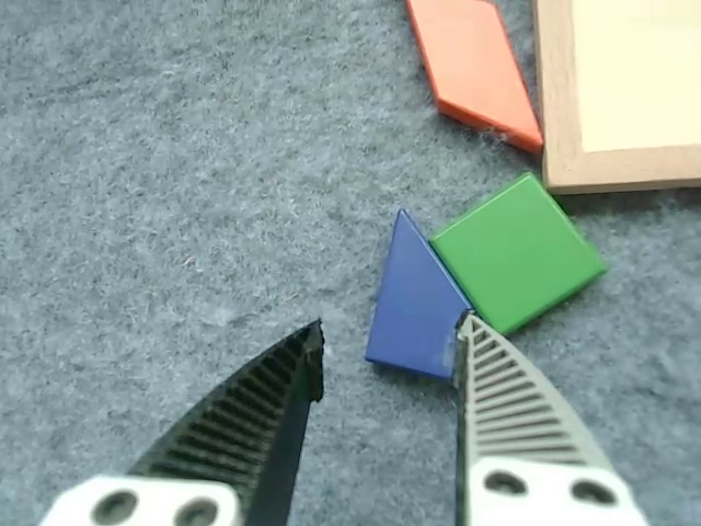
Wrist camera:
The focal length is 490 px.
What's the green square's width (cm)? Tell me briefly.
Around 3.4 centimetres, I'd say.

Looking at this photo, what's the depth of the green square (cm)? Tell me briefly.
Maybe 13.7 centimetres.

